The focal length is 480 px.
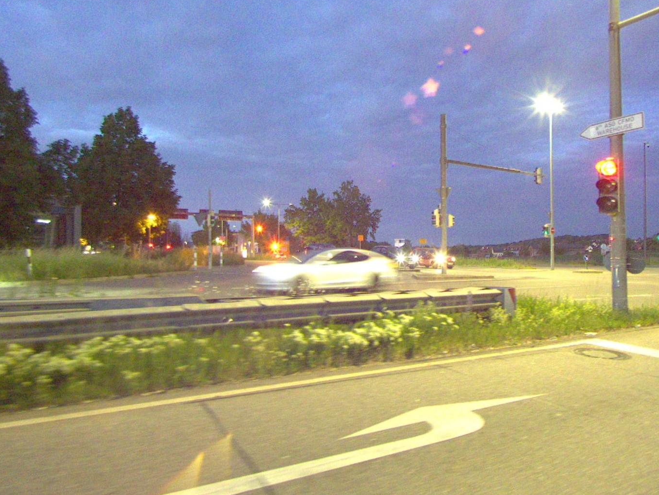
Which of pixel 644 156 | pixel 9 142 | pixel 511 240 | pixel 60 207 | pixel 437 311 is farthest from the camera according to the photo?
pixel 644 156

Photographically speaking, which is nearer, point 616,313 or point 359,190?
point 616,313

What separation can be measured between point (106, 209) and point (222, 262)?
18647 millimetres

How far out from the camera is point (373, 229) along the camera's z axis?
236 ft

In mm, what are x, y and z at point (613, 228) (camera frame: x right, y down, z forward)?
(6234, -404, 10264)

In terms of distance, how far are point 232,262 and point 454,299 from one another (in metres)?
22.6

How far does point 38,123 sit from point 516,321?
32068mm

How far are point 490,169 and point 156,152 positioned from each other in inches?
1203

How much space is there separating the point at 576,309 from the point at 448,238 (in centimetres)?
1529

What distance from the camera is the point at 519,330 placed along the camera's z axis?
8184mm

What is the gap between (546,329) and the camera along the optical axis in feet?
27.2

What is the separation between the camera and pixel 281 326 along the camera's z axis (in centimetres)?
709

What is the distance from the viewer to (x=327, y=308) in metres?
6.93

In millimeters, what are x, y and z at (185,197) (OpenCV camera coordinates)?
(-12637, -4183, 42054)

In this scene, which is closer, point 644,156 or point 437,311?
point 437,311

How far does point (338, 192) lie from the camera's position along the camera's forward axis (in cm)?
7061

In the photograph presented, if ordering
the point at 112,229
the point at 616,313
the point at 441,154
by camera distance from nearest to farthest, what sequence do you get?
1. the point at 616,313
2. the point at 441,154
3. the point at 112,229

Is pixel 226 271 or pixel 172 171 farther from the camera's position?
pixel 172 171

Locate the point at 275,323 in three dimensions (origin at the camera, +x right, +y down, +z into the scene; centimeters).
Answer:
(-71, 97, 626)

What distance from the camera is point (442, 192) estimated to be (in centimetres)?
2444

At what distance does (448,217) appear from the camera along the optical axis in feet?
81.3

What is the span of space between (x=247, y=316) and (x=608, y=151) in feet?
29.3

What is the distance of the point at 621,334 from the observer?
8.39m
